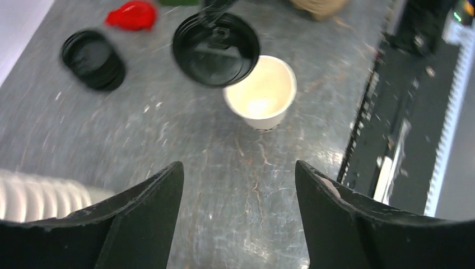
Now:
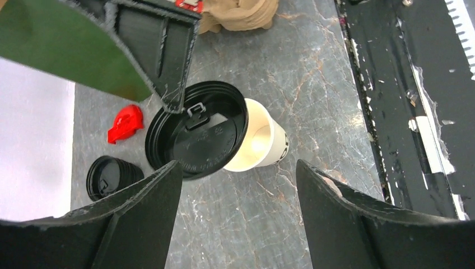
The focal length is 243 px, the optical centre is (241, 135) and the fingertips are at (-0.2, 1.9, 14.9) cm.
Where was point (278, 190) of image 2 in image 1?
[249, 154]
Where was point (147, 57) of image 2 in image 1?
out of view
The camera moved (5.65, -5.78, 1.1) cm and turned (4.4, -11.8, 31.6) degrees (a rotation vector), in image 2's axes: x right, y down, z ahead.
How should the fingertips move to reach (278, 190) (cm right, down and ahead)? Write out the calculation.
In image 1: (249, 154)
Lens distortion: small
Without the rotation = (249, 154) rotated by (-4.4, 11.8, -31.6) degrees = (312, 152)
Disparity in y = 152 - 190 = -38 px
Pixels from centre = 152 - 135 = 17 px
Depth = (focal length * move down - pixels from centre * move ahead) / disparity = (243 * (-5.78) - 17 * 1.1) / (-38) = (-1404.54 - 18.7) / (-38) = -1423.24 / (-38) = 37.5 cm
Right of the camera = (x - centre x) * depth / focal length = (278 - 241) * 37.5 / 243 = 5.7 cm
Down from the camera = (y - centre y) * depth / focal length = (190 - 135) * 37.5 / 243 = 8.5 cm
From the fingertips = (right, down, depth) - fingertips = (5.7, 8.5, 37.5) - (-0.2, 1.9, 14.9) = (5.9, 6.6, 22.6) cm
Is that point where the fingertips would close? no
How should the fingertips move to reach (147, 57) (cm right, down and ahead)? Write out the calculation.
In image 1: out of view, so can't triangulate
Depth ~ 19.2 cm
Right of the camera = (x - centre x) * depth / focal length = (147 - 241) * 19.2 / 243 = -7.4 cm
Down from the camera = (y - centre y) * depth / focal length = (57 - 135) * 19.2 / 243 = -6.2 cm
From the fingertips = (right, down, depth) - fingertips = (-7.4, -6.2, 19.2) - (-0.2, 1.9, 14.9) = (-7.2, -8.1, 4.3) cm
Is that point where the fingertips would close? no
